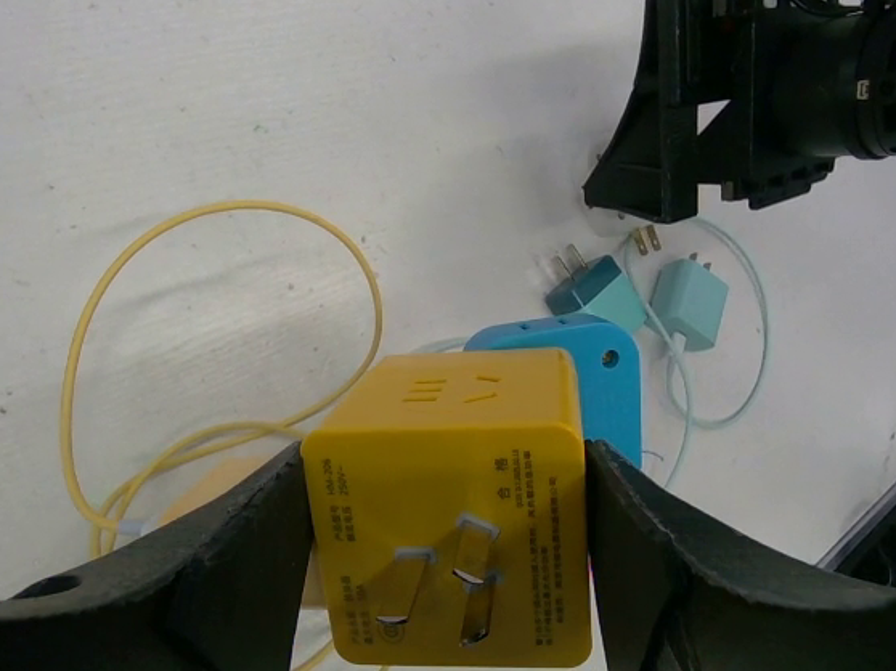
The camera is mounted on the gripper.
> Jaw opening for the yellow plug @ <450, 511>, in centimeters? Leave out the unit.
5.6
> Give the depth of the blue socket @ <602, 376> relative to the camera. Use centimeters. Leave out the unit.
19.5
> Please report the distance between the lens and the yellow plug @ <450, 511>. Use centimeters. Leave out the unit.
12.8
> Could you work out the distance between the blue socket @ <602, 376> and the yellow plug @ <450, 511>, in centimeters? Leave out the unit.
8.3
